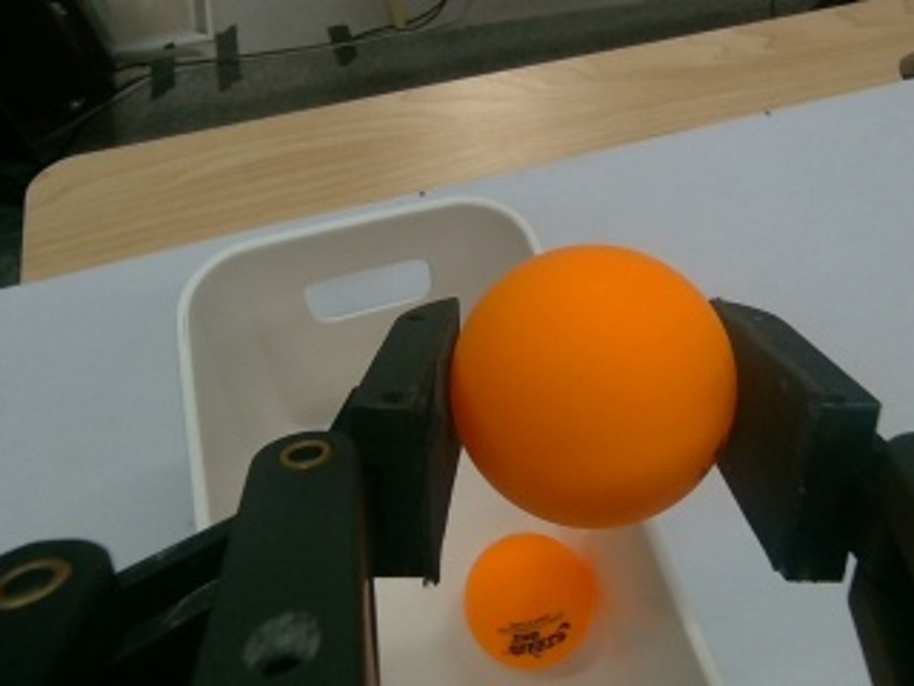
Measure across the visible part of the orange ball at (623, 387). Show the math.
True size ≈ 4.2 cm
Edges: (452, 387), (735, 387)
Size in the image = 735 - 452 = 283 px
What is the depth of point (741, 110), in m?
0.387
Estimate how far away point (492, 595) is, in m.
0.193
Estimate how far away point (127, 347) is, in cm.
26.7
